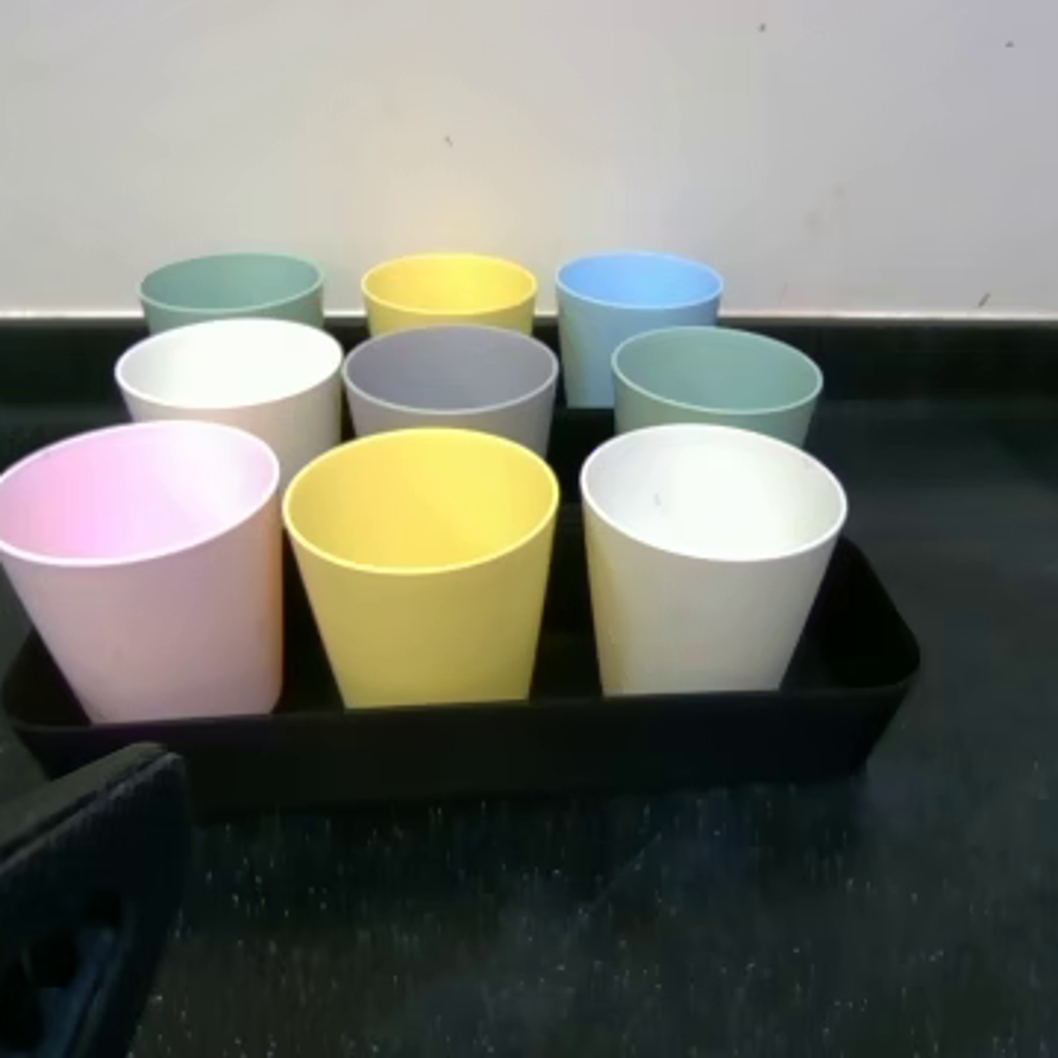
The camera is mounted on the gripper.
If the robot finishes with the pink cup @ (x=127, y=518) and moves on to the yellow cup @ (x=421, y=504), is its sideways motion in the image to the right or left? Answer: right
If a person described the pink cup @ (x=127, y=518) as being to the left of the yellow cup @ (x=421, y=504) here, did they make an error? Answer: no
